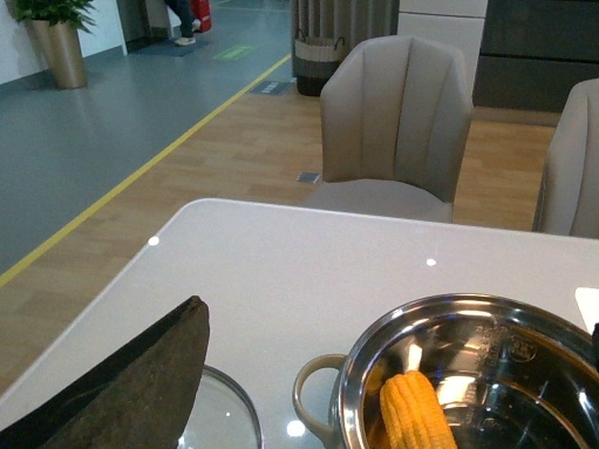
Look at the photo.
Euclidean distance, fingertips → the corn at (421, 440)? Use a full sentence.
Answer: The gap from the gripper tips to the corn at (421, 440) is around 27.8 centimeters.
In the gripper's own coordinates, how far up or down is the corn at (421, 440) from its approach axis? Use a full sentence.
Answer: The up/down offset of the corn at (421, 440) from the tool axis, in gripper coordinates, is 24.0 centimeters down.
